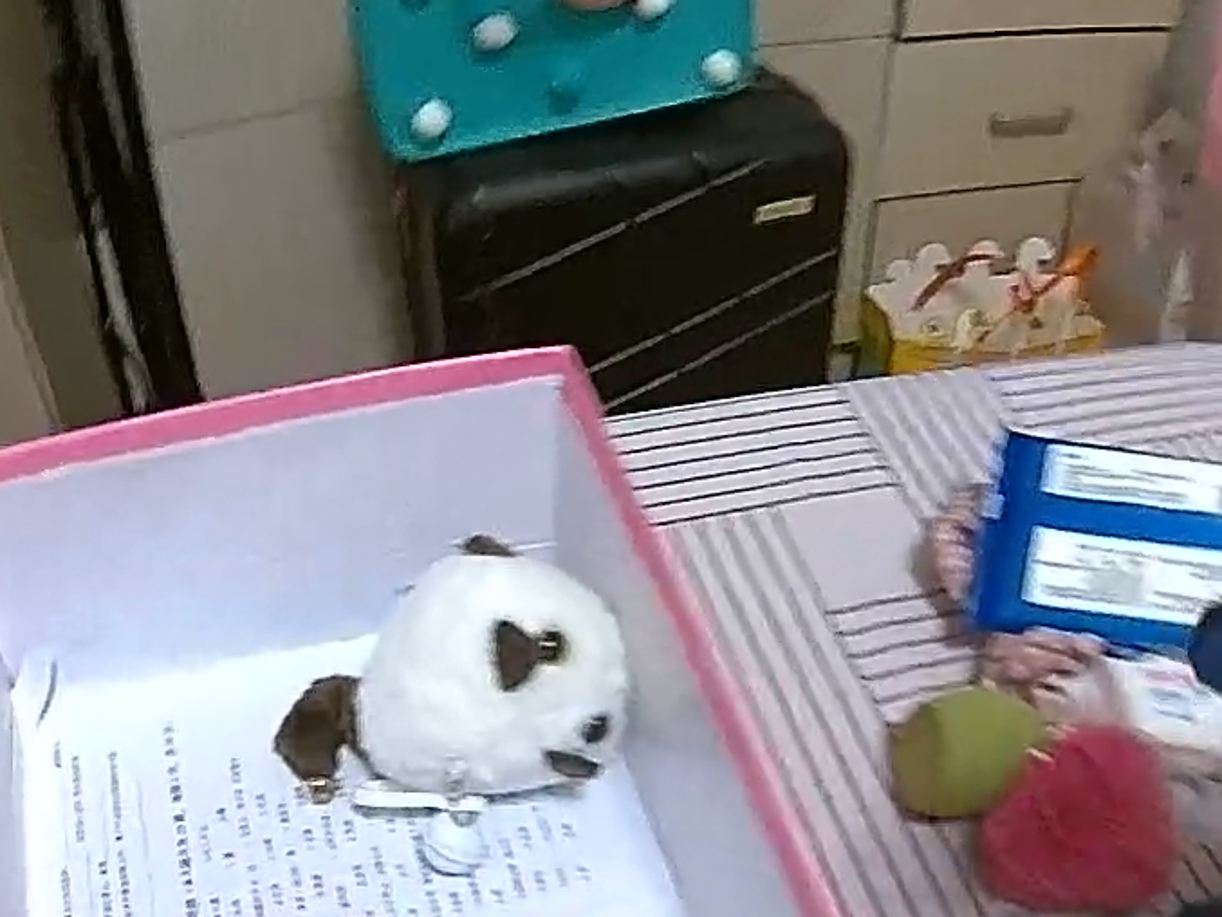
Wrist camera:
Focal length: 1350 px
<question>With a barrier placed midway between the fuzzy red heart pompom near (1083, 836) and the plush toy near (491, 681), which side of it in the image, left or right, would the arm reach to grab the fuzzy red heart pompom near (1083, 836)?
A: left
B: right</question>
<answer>B</answer>
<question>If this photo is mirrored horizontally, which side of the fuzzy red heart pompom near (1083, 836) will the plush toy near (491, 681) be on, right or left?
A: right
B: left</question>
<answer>A</answer>
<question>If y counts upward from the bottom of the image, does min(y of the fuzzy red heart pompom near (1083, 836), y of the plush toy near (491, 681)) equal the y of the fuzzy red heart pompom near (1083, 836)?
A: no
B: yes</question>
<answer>B</answer>
